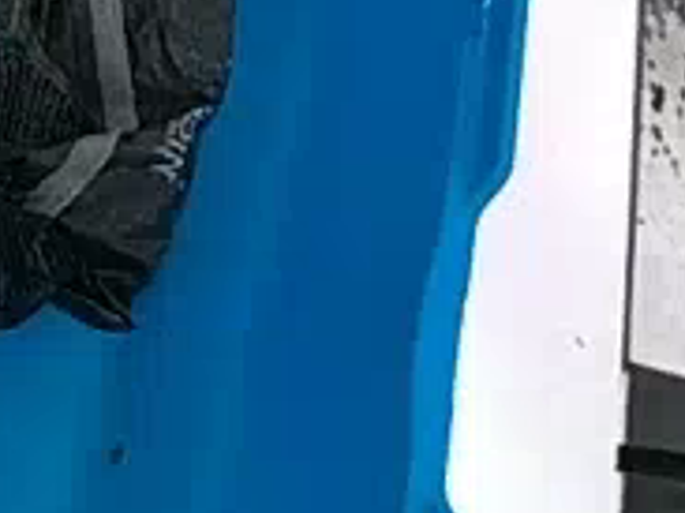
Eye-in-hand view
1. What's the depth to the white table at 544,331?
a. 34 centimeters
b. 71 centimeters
a. 34 centimeters
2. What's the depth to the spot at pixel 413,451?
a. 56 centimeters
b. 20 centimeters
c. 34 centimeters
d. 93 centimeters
b. 20 centimeters
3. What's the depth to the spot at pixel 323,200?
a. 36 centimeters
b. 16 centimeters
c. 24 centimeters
c. 24 centimeters
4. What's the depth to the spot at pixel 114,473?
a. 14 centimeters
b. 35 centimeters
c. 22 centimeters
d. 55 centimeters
c. 22 centimeters
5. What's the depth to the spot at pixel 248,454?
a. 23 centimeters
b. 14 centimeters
a. 23 centimeters
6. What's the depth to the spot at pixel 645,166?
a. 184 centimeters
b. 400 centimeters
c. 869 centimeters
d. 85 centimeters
a. 184 centimeters
